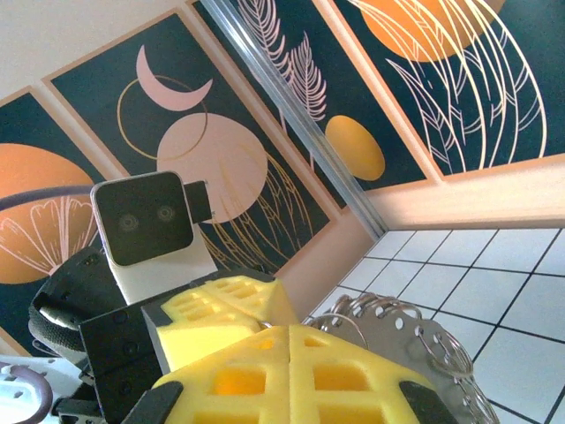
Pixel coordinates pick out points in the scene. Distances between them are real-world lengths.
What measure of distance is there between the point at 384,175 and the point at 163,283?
693 millimetres

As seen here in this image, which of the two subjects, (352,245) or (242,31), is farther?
(352,245)

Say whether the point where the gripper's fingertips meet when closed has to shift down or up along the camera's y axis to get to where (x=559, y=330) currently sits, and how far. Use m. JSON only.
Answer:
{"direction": "down", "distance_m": 0.100}

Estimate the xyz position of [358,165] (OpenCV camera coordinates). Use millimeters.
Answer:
(186, -121, 846)

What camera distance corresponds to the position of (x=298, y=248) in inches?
34.10

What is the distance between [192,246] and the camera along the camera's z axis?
0.193 m

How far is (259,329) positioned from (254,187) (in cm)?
74.0

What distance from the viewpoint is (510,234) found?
58.6 centimetres

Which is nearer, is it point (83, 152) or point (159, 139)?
point (83, 152)

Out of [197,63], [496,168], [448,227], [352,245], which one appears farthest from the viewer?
[352,245]

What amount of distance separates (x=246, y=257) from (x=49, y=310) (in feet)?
1.982

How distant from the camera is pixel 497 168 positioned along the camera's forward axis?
57.1 centimetres

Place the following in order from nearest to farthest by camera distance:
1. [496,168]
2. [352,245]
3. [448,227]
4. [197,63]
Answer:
[496,168]
[448,227]
[197,63]
[352,245]

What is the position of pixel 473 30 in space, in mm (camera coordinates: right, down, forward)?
(256, -248, 462)

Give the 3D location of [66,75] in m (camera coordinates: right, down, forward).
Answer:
(-0.432, -0.280, 0.691)

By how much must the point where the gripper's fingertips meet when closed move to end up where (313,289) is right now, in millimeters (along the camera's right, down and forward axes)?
(77, 149, 778)

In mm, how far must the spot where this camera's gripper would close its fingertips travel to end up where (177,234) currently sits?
111

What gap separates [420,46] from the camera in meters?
0.531

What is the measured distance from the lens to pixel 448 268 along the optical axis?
62.0 centimetres

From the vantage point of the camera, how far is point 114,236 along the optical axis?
169mm

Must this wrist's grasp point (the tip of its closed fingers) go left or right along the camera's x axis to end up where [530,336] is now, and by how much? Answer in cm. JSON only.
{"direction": "right", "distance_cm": 29.8}

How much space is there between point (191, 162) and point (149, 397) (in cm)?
75.8

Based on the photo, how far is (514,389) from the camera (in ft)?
1.249

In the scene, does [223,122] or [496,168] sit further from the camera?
[223,122]

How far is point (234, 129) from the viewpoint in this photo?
32.39 inches

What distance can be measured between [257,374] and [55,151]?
2.515 ft

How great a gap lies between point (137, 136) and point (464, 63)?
623 millimetres
